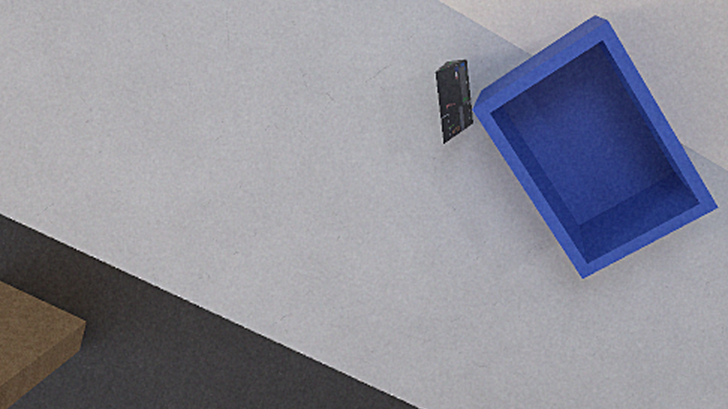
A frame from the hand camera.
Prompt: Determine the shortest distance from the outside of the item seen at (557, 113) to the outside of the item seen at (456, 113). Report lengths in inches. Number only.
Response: 0.3

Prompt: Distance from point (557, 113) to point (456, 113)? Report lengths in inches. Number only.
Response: 2.6

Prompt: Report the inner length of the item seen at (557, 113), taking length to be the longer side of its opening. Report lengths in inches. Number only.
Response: 4.0

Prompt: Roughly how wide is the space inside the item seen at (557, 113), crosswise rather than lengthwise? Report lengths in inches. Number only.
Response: 2.6

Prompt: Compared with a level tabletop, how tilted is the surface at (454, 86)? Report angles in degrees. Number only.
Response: 78

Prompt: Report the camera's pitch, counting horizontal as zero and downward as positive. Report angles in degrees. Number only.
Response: 68

